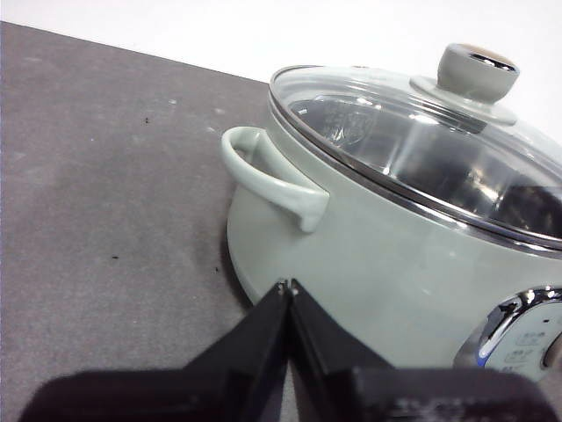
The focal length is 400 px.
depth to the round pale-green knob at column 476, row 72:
232 mm.
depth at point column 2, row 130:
379 mm.
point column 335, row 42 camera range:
752 mm.
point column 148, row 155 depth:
416 mm.
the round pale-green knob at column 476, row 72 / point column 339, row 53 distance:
577 mm.
